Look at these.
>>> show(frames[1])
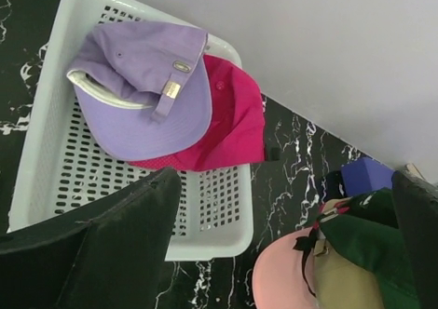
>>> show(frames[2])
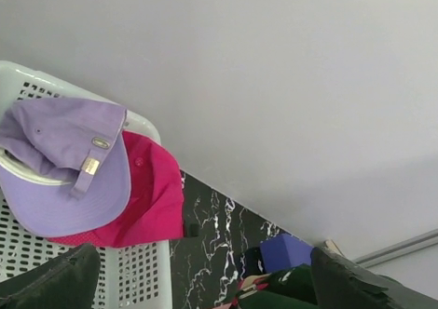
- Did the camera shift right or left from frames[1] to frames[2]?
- Right.
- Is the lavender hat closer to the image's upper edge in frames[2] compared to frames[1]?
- No.
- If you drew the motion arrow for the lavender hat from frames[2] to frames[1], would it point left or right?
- Right.
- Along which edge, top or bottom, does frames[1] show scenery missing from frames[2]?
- Bottom.
